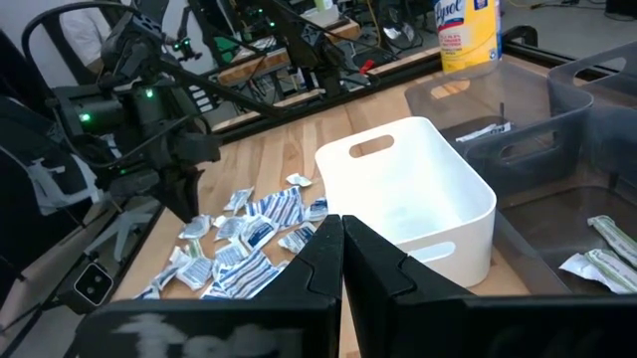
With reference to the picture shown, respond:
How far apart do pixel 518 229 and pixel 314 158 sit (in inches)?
13.29

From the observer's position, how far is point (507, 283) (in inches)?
10.31

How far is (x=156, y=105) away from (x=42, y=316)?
2422 millimetres

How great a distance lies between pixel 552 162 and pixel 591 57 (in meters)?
0.161

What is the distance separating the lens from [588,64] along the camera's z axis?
0.368 meters

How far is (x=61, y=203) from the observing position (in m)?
1.992

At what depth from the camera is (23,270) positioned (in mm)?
2598

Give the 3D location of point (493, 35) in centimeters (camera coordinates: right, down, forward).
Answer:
(32.0, -25.7, 58.1)

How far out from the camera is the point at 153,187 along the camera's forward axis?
423 millimetres

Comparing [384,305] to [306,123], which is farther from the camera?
[306,123]

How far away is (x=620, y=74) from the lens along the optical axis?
1.223 ft

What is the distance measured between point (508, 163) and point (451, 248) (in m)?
0.125

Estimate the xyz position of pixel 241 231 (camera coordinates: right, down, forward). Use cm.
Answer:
(-10.3, 7.5, 44.6)

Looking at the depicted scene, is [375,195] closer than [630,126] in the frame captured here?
No

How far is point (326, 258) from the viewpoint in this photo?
7.4cm

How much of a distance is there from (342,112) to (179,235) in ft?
1.335

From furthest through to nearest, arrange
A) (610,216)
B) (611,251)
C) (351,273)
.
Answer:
(610,216), (611,251), (351,273)

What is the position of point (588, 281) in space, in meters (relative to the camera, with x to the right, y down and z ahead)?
(0.202, 0.078, 0.237)

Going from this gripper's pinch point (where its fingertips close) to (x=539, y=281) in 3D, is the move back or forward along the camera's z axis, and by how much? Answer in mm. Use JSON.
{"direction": "forward", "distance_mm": 113}

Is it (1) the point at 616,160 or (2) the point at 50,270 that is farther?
(2) the point at 50,270

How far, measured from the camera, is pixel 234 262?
1.300 ft

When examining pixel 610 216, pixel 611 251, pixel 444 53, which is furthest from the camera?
pixel 444 53

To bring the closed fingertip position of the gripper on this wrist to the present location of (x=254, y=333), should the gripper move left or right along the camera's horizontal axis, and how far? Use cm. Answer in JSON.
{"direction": "left", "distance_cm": 1.7}

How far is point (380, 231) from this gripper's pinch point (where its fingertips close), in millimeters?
262

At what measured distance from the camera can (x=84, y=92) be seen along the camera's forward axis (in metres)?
0.400

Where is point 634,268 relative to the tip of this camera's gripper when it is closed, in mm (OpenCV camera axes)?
(221, 49, 124)

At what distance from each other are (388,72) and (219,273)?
1.987 feet
